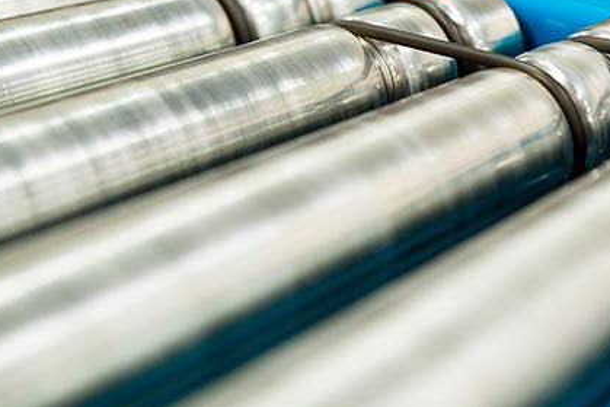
1. how far away is the black rubber strap located at (486, 61) from the camera in this shot
61.1 cm
